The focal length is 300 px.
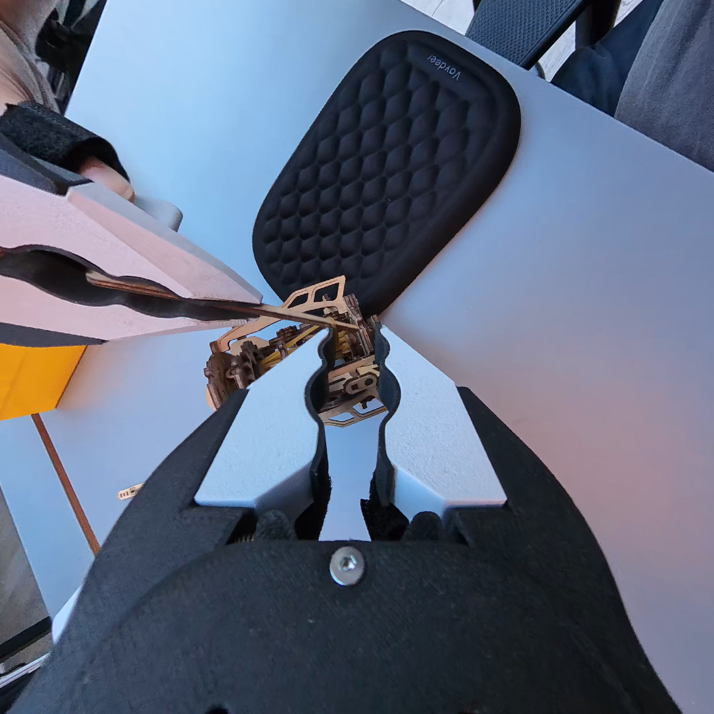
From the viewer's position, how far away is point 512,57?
27.7cm

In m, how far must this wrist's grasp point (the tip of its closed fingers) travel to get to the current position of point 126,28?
0.44

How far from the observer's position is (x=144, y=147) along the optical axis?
1.006ft

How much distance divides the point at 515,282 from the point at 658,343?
0.235 feet

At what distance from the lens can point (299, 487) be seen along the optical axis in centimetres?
6.9

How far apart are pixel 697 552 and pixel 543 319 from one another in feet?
0.42

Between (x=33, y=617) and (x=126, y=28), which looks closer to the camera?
(x=126, y=28)

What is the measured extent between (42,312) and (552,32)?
16.65 inches

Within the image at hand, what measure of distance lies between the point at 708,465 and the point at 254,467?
202 millimetres

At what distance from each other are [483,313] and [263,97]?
24.7 cm

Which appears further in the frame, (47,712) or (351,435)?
(351,435)

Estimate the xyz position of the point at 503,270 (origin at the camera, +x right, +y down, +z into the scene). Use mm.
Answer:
(85, -50, 174)

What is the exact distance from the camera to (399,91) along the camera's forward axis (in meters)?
0.18

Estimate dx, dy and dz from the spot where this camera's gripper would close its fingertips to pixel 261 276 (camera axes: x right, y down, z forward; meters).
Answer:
(-0.078, -0.052, 0.094)

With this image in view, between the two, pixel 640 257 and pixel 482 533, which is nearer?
pixel 482 533

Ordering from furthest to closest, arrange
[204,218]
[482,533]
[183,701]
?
[204,218], [482,533], [183,701]

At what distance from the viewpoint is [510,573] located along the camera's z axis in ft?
0.16

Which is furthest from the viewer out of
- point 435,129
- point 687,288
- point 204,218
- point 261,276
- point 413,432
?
point 204,218

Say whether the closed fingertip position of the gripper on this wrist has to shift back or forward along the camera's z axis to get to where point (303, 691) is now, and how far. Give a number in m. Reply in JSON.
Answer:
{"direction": "back", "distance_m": 0.114}

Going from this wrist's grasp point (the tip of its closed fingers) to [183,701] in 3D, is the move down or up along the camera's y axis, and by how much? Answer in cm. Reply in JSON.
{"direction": "down", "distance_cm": 5.8}

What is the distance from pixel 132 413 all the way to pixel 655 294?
43.6 cm

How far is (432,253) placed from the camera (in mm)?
184

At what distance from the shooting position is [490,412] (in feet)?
0.28

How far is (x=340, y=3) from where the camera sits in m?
0.21

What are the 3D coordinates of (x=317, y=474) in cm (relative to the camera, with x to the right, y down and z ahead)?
(-1.0, 2.8, 7.2)

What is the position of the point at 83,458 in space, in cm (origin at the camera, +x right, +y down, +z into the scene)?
(-33.2, 12.3, 36.3)

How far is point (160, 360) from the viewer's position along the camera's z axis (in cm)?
30.2
